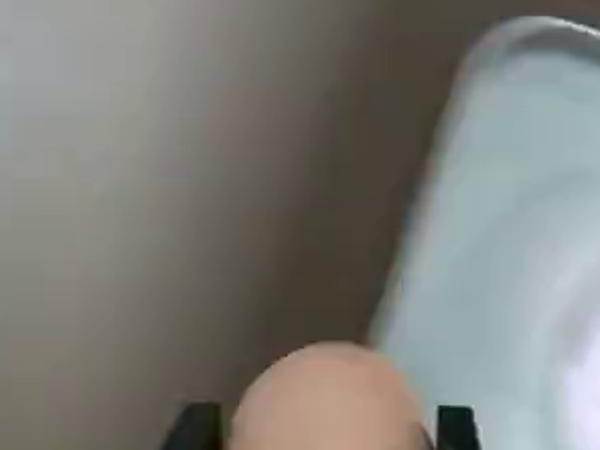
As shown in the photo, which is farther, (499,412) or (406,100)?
(499,412)

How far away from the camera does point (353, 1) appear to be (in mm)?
328

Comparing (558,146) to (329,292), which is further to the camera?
(329,292)

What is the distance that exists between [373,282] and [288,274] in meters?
0.039

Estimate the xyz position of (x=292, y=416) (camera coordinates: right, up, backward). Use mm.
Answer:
(-1, -32, -135)

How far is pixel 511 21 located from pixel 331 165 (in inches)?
3.93

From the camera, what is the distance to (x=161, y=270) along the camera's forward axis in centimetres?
36.6

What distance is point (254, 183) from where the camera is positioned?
1.158ft

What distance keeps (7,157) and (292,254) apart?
0.131 m

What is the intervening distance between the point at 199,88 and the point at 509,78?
0.440ft

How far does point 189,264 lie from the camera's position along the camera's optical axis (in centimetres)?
36.5

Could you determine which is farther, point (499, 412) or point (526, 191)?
point (499, 412)

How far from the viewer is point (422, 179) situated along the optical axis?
1.145 ft

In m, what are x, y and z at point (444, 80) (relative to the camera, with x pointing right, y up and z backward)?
(0.063, 0.063, -0.337)

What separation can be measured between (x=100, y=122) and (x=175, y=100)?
1.34 inches

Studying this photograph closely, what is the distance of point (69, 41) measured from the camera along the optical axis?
337mm

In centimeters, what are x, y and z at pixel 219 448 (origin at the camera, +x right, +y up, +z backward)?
(-1.4, -4.0, -14.6)

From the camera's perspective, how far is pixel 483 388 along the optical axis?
1.234 feet

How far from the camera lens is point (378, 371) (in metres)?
0.142

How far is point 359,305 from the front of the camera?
1.210ft
